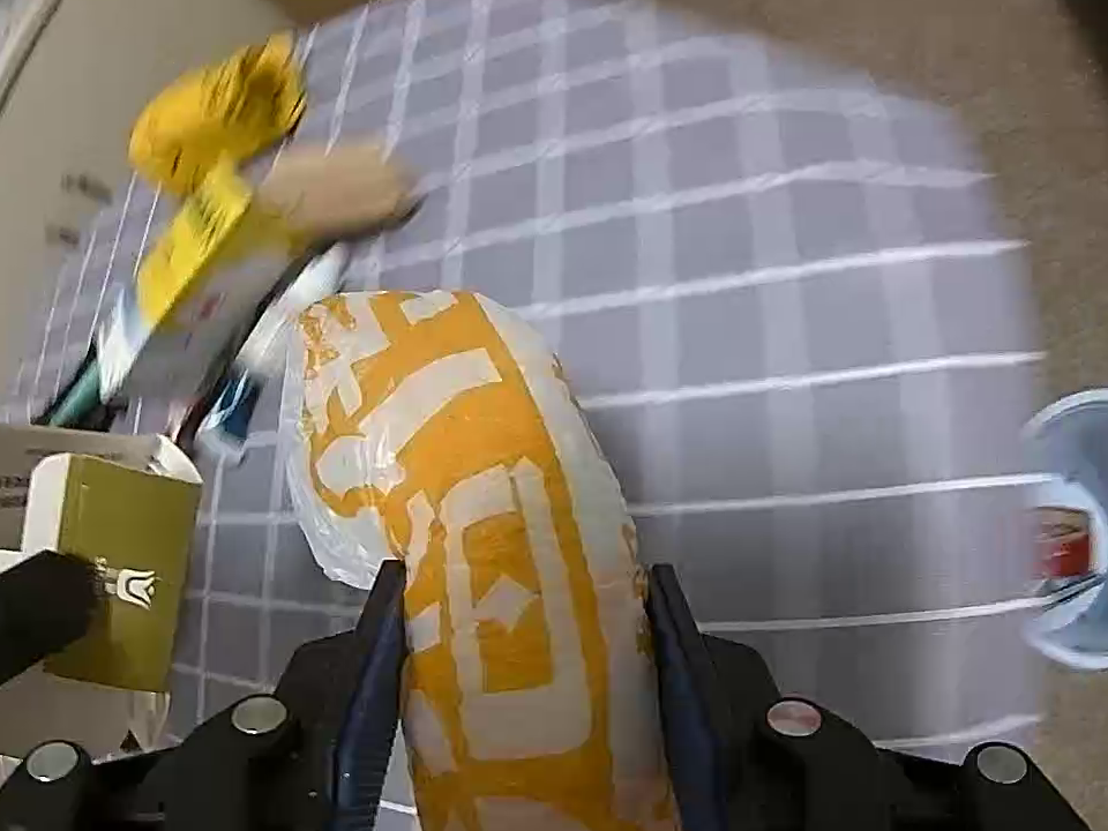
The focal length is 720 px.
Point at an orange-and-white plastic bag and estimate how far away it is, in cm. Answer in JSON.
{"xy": [439, 436], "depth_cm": 11.4}
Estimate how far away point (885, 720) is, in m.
0.154
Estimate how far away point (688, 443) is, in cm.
20.0
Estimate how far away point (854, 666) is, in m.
0.162
